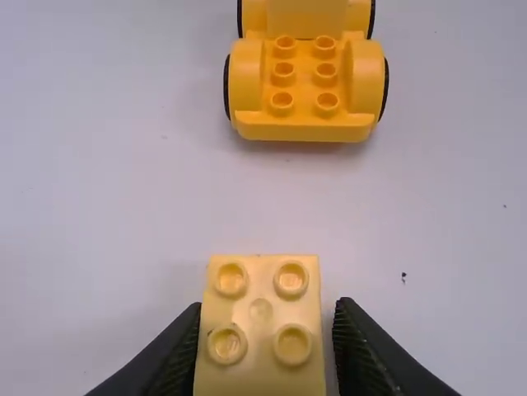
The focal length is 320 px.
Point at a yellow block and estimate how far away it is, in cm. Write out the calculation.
Position in the image: (260, 325)
Edges: (200, 325), (320, 325)
Size in pixels = 320 - 200 = 120 px
Real size: about 3.1 cm
Depth = focal length * real size / size in pixels = 320 * 3.1 / 120 = 8.3 cm
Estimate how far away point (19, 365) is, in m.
0.10
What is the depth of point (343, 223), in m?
0.12
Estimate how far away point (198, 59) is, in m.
0.16
